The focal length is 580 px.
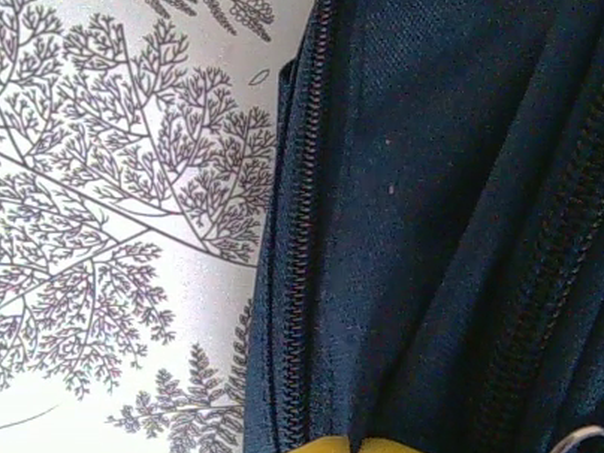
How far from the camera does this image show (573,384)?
85 millimetres

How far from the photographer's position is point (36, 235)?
15.9 centimetres

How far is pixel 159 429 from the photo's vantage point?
176 millimetres

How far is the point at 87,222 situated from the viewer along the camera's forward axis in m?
0.163

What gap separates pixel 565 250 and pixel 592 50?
1.27 inches

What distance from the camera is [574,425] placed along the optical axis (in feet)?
0.279

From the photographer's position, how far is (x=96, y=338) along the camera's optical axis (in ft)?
0.547

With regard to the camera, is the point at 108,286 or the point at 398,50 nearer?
the point at 398,50

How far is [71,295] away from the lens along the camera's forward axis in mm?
163

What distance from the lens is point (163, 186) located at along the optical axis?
16.9 centimetres

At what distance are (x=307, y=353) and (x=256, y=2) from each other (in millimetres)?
110

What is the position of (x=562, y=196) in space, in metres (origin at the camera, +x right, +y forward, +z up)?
(0.040, 0.086, 0.005)

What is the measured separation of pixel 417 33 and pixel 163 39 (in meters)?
0.074

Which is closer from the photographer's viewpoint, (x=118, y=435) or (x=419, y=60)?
(x=419, y=60)

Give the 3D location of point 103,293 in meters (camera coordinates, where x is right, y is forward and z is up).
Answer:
(-0.055, 0.166, -0.019)

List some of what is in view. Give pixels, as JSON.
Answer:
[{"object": "closed zipper track", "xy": [293, 266]}]

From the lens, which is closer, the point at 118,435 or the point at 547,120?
the point at 547,120

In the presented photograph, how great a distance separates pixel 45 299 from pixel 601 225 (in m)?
0.139
